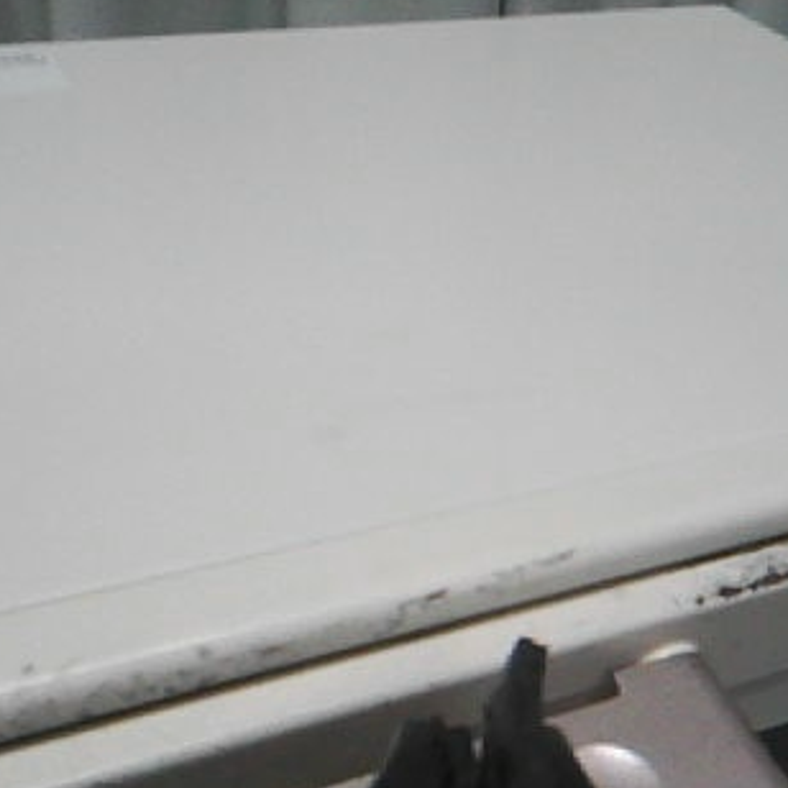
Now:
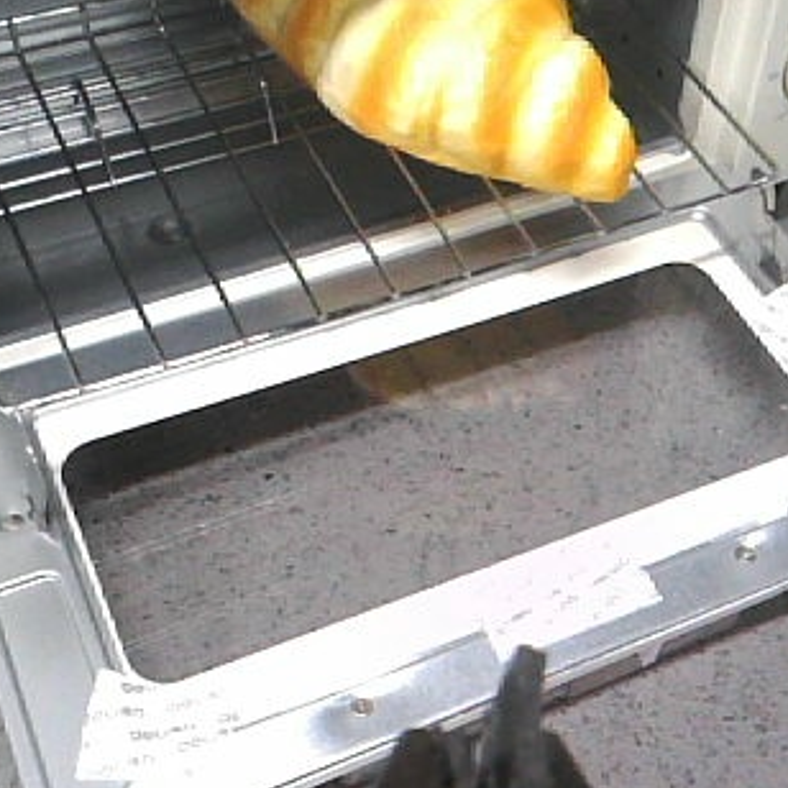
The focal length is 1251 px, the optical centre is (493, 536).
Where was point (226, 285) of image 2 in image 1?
out of view
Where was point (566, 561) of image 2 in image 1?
out of view
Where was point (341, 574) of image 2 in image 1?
out of view
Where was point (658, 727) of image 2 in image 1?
out of view
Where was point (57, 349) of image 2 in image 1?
out of view
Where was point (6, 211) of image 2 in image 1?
out of view
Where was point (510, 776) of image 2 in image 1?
on the gripper
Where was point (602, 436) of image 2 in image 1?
out of view
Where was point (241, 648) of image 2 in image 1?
out of view
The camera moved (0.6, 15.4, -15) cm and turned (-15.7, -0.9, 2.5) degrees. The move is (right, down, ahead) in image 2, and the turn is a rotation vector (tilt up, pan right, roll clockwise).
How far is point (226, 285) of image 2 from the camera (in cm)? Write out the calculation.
Match in image 1: out of view, so can't triangulate
Depth ~ 40.7 cm
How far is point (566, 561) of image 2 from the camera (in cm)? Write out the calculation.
Match in image 1: out of view, so can't triangulate
Depth ~ 35.8 cm
